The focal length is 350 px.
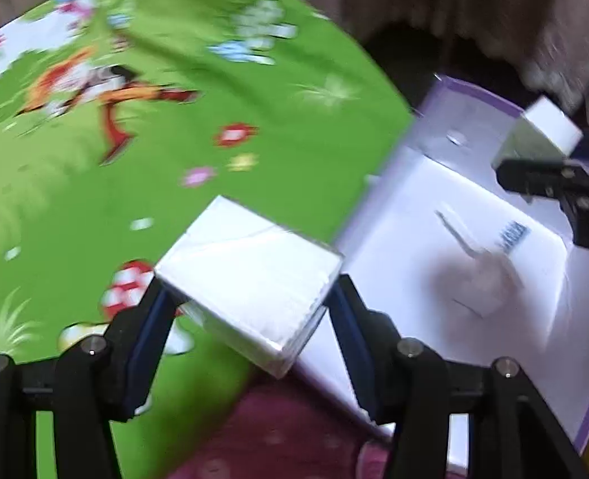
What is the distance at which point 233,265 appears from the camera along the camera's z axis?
0.316 feet

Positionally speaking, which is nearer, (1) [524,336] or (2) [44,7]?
(1) [524,336]

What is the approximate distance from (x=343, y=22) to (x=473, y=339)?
1198mm

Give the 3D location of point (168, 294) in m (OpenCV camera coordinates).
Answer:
(-0.038, 0.018, 0.100)

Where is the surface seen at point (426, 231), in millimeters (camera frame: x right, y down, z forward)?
(145, -5, 361)

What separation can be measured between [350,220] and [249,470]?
186mm

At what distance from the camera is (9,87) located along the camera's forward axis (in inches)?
13.62

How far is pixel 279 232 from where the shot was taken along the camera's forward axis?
0.102 metres

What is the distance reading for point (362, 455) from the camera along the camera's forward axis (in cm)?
20.7

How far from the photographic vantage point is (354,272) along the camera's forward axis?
338 millimetres

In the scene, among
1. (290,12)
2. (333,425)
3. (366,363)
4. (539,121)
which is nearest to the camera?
(366,363)

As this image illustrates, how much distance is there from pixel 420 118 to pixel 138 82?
0.298 metres

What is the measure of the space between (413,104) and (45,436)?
134.9cm

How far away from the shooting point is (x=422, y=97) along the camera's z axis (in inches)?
47.13

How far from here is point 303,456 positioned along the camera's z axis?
0.207 meters

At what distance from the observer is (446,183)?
39.2cm

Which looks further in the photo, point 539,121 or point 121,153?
point 121,153
